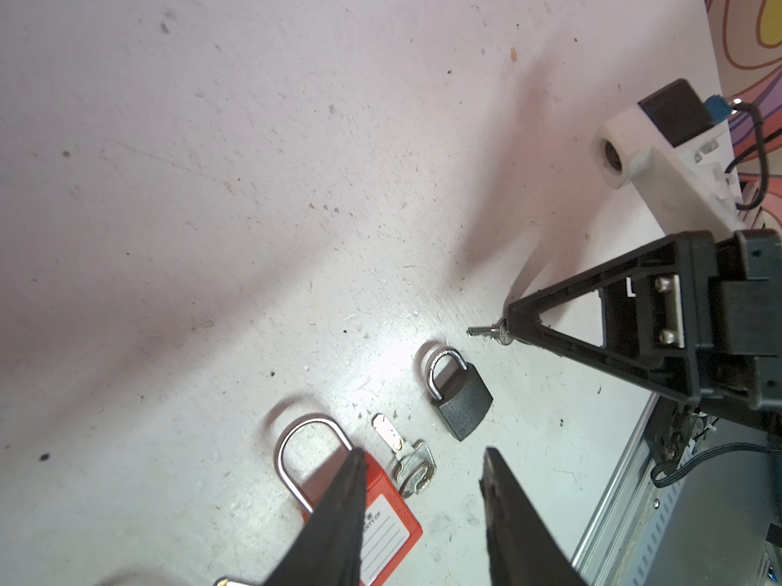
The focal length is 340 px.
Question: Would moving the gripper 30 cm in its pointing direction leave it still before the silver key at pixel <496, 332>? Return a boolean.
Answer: false

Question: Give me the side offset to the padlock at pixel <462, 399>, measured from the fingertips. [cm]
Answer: right 2.4

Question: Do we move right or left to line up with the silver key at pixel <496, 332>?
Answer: right

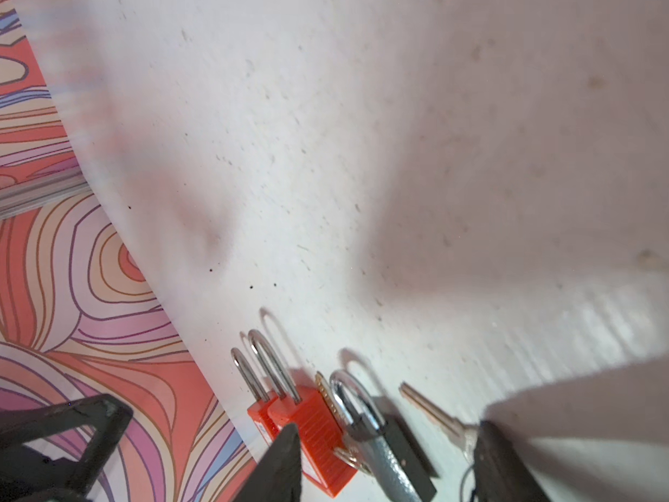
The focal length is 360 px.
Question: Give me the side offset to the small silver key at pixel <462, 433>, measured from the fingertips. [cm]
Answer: right 2.5

